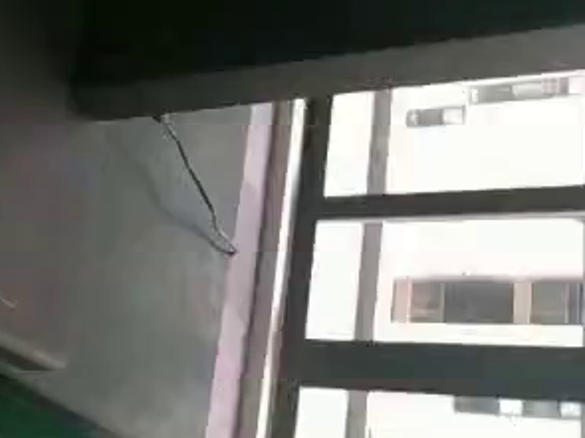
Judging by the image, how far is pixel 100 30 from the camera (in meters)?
0.443

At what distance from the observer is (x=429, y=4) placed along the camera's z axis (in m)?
0.389

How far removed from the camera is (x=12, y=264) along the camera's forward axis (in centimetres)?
38.4

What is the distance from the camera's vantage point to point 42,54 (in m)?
0.415

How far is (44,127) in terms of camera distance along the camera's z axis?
0.416 metres

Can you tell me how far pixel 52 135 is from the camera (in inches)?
16.59
